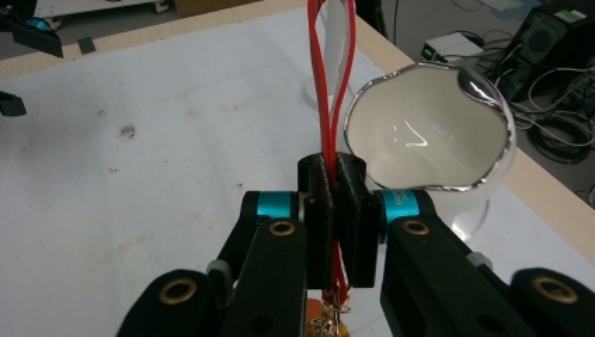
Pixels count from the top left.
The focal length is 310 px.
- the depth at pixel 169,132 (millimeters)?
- 353 mm.
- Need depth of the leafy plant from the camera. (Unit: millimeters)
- No leafy plant visible.
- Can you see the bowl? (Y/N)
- Y.
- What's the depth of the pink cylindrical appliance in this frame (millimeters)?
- Can't see any pink cylindrical appliance.
